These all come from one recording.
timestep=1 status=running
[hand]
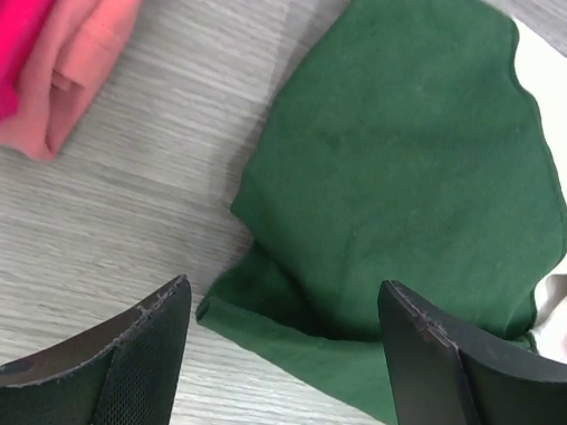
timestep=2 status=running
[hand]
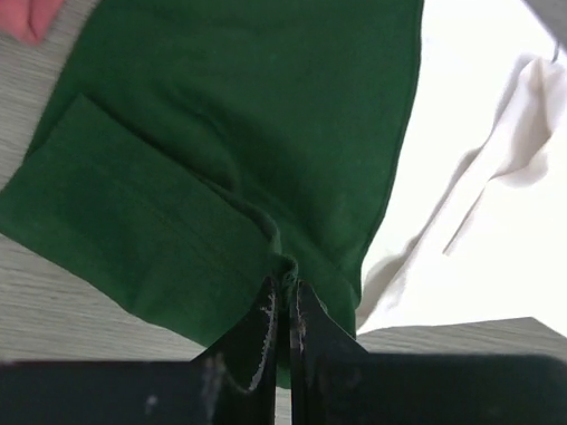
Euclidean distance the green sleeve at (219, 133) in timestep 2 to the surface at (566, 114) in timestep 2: 7.2 in
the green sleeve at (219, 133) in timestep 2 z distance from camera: 8.7 in
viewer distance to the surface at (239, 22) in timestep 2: 8.5 in
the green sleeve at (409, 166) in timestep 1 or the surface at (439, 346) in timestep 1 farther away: The green sleeve at (409, 166) in timestep 1
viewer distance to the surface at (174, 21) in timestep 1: 7.1 in
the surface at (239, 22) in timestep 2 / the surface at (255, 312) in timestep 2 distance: 6.3 in
